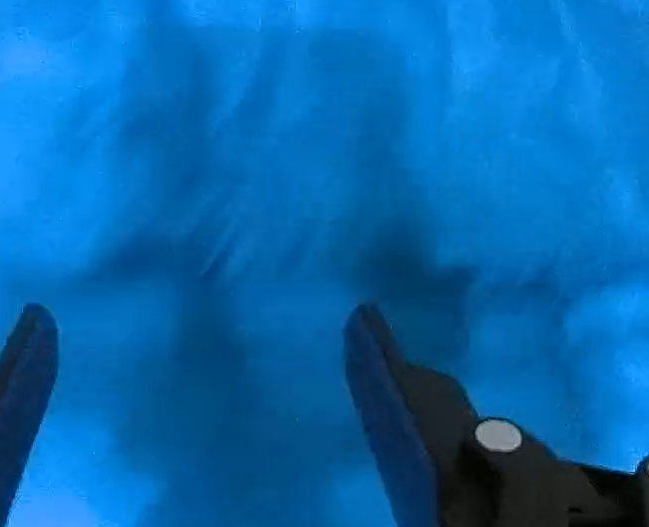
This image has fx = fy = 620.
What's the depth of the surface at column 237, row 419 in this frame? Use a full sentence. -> From where the picture was taken, the surface at column 237, row 419 is about 17.3 centimeters away.
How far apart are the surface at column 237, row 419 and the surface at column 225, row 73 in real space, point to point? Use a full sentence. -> The surface at column 225, row 73 lies at a distance from the surface at column 237, row 419 of about 11.9 centimeters.
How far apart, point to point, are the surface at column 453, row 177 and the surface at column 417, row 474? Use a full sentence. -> The 3D distance between the surface at column 453, row 177 and the surface at column 417, row 474 comes to 16.1 centimeters.
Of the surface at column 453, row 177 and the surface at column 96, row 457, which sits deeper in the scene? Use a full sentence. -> Looking at the surface at column 453, row 177 and the surface at column 96, row 457, the one further back is the surface at column 453, row 177.
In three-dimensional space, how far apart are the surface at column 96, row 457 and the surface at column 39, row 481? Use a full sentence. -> Measured in 3D, the distance from the surface at column 96, row 457 to the surface at column 39, row 481 is 1.8 centimeters.
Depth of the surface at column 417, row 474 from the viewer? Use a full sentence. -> Relative to the camera, the surface at column 417, row 474 sits at a depth of 8.5 centimeters.
